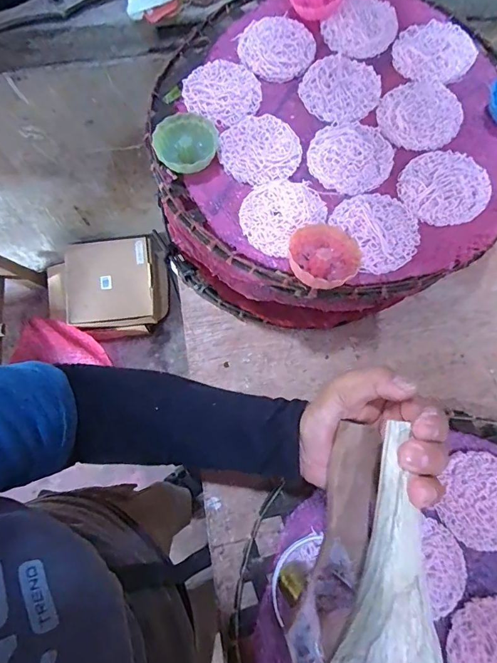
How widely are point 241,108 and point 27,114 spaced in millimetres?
621

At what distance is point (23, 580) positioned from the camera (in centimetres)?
24.1

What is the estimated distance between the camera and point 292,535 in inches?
15.31

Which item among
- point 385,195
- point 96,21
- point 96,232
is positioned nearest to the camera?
point 385,195

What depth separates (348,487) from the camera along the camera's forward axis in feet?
0.961

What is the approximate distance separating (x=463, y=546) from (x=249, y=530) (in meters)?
0.190

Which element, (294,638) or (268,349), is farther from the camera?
(268,349)

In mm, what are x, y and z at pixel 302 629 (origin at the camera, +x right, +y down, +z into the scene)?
(34, 189, 273)

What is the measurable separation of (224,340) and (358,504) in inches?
8.57

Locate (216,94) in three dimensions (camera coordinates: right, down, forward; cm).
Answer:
(-3.3, -24.0, 41.0)

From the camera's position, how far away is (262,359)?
1.453 ft

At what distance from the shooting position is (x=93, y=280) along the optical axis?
122.0 cm

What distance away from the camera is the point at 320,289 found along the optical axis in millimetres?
345

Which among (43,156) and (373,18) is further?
(43,156)

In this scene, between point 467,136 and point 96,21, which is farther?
point 96,21

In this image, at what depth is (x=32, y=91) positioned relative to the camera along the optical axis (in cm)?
75.6

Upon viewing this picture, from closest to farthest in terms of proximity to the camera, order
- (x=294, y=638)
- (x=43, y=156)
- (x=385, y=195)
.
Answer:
1. (x=294, y=638)
2. (x=385, y=195)
3. (x=43, y=156)

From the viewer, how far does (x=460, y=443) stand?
40.4 cm

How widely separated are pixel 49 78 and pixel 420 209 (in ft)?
2.395

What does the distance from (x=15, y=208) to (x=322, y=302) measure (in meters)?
1.002

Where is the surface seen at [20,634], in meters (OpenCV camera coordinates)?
(-0.121, 0.161, 0.225)

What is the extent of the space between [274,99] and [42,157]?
71.1 cm

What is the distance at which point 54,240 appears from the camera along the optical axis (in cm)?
121.6
